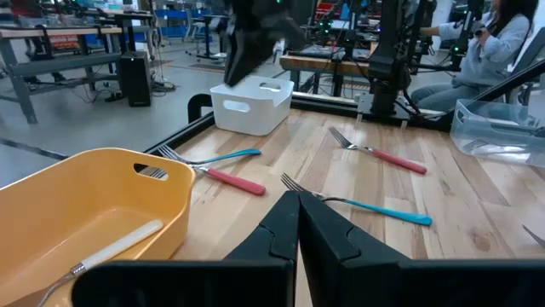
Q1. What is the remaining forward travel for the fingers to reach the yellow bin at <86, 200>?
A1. 0.174 m.

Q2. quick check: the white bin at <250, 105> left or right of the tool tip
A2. Left.

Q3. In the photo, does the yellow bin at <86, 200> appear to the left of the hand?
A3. Yep.

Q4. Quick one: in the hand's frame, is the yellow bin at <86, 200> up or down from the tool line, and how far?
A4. 0.096 m down.

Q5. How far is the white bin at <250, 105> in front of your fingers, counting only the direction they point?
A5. 0.442 m.

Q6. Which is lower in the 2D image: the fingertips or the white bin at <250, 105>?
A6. The fingertips.

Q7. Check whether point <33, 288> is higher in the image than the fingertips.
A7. Nope.

